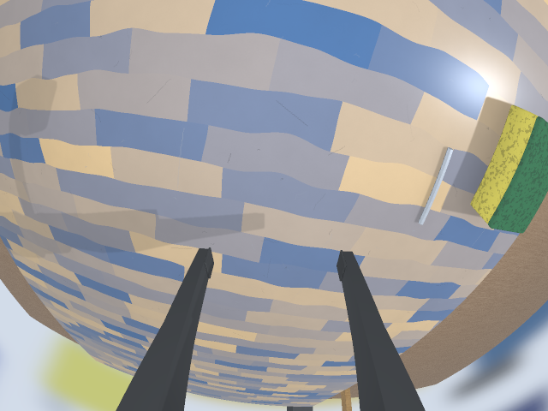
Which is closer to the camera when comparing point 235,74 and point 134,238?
point 235,74

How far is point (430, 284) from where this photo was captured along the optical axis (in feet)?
0.86

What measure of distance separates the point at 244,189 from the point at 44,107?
0.22m

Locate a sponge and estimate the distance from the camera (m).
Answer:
(515, 174), 0.132 m

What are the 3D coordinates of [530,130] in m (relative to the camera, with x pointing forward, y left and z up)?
(0.113, -0.206, 0.060)

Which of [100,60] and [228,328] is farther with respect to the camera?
[228,328]

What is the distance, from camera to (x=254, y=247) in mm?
231

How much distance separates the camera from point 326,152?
17.5 cm

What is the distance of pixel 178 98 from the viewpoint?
155mm

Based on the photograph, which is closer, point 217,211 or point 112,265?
point 217,211

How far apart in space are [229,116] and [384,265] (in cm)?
21.1

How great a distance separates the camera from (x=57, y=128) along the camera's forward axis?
164 millimetres

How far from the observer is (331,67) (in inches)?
5.52

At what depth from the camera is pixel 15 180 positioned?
19.8 centimetres

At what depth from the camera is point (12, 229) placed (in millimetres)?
256

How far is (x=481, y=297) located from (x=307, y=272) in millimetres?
2441

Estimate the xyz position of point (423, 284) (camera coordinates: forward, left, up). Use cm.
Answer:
(26.1, -18.9, -10.0)

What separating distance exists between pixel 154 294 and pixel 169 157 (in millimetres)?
212
